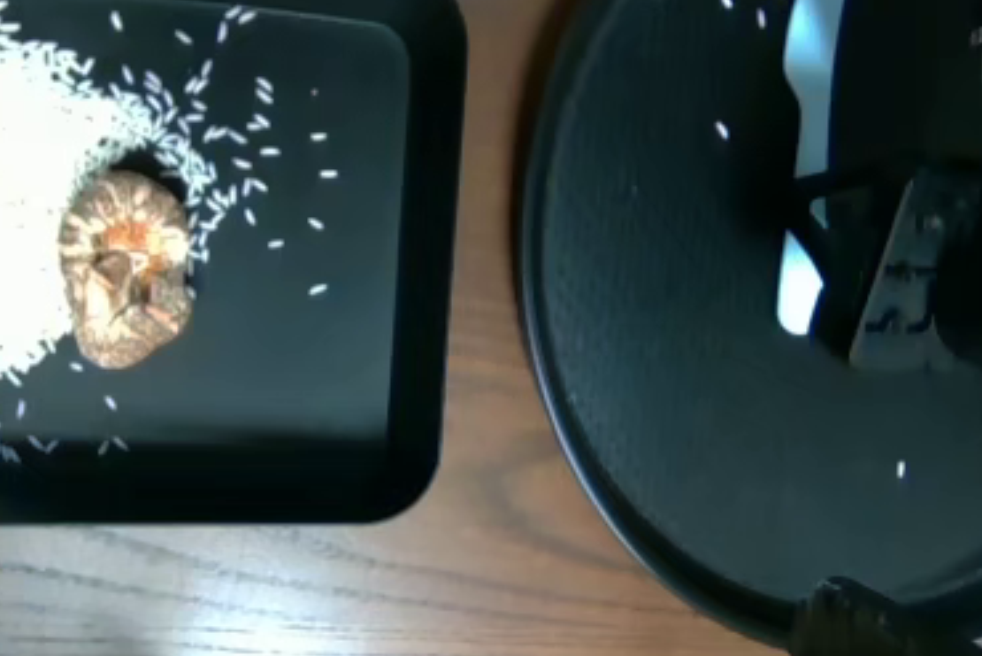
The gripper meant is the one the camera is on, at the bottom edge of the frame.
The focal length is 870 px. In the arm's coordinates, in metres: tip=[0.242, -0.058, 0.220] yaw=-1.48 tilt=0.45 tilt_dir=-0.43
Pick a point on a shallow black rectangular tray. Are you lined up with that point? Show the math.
Shallow black rectangular tray: pixel (282, 412)
Spot straight below the gripper: (246, 372)
Error right in the image ≈ 0.013 m
Error up in the image ≈ -0.015 m
Image right, in the arm's axes = (cos(yaw), sin(yaw)) = (cos(-1.48), sin(-1.48)) = (0.091, -0.996)
Image up, in the arm's axes = (-sin(yaw), cos(yaw)) = (0.996, 0.091)
Move = error right × image right + error up × image up = 0.013 × (0.091, -0.996) + (-0.015) × (0.996, 0.091) = (-0.014, -0.014) m
New position = tip + move = (0.242, -0.058) + (-0.014, -0.014) = (0.228, -0.072) m
Length of the move = √((-0.014)² + (-0.014)²) = 0.01980 m
Lined up (within 0.02 m)? 0.01980 < 0.02, so yes
